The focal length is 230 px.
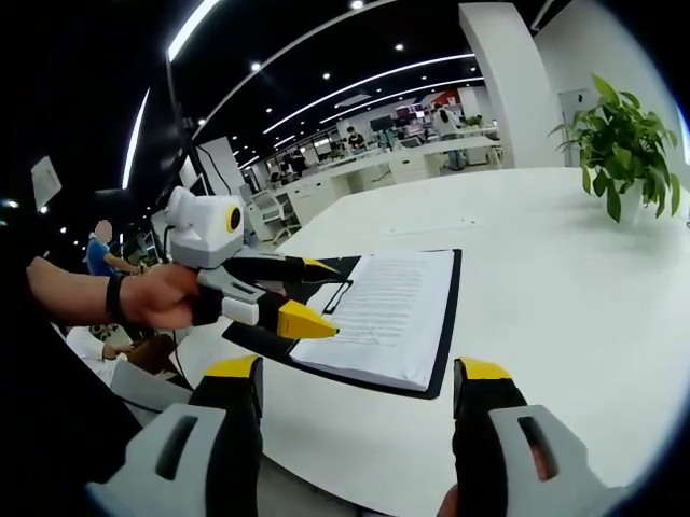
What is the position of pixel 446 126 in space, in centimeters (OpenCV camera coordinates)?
(180.8, -266.5, 357.4)

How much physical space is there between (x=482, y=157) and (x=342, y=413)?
5193mm

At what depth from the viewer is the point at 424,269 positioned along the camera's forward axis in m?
0.414

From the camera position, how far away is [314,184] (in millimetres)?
2752

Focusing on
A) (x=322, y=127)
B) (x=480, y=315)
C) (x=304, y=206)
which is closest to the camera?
(x=480, y=315)

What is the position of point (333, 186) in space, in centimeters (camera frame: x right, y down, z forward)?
(-24.6, -95.4, 270.5)

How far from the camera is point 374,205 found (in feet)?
3.056

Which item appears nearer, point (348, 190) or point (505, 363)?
point (505, 363)

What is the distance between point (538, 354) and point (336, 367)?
0.265 m

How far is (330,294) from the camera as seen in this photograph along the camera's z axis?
45.8cm

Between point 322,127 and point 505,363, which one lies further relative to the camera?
point 322,127

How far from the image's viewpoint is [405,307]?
34.4 cm

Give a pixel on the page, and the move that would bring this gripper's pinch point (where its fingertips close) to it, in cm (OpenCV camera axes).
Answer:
(395, 312), offset (6.0, 1.4, 21.8)

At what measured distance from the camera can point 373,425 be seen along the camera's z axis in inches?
8.17

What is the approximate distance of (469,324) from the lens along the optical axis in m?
0.280

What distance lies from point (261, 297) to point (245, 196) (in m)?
4.027

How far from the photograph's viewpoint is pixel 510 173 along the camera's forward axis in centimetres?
77.0

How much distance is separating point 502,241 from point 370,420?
0.418 m
